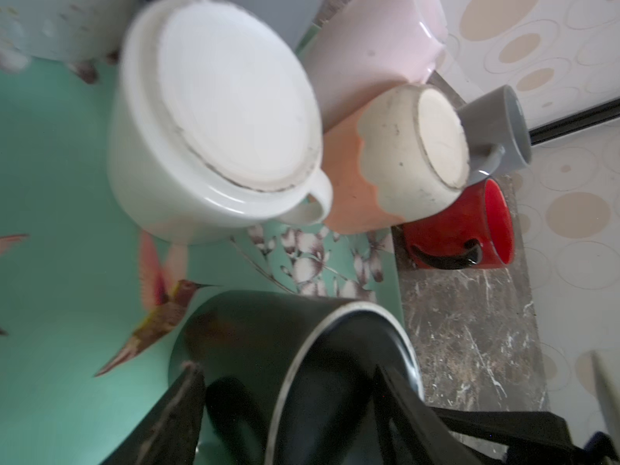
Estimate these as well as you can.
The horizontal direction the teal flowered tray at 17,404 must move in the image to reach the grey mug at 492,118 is right.
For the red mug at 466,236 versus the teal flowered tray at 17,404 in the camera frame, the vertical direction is up.
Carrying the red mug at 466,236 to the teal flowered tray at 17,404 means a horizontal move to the left in the frame.
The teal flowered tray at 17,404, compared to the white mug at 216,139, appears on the left side in the image.
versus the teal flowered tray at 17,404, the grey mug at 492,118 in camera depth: farther
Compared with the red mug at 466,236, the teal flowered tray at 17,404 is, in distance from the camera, closer.
